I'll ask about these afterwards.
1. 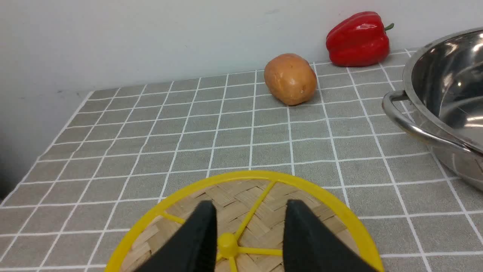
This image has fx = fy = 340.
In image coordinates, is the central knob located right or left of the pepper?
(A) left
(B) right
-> (A)
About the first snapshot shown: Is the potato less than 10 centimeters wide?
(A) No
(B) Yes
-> (B)
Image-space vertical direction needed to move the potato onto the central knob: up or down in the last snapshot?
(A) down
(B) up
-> (A)
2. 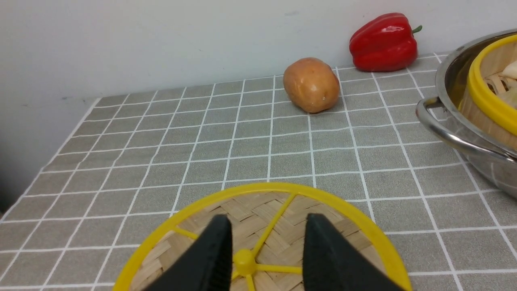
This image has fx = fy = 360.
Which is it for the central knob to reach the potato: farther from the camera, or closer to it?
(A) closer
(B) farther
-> (B)
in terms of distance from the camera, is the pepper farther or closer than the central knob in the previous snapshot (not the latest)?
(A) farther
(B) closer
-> (A)
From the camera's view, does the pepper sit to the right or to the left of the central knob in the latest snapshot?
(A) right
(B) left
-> (A)
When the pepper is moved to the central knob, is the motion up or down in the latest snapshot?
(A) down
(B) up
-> (A)
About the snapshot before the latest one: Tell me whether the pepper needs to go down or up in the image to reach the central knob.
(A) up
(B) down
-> (B)
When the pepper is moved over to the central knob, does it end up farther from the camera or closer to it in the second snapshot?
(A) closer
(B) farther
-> (A)
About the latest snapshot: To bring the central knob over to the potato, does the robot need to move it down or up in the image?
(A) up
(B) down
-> (A)
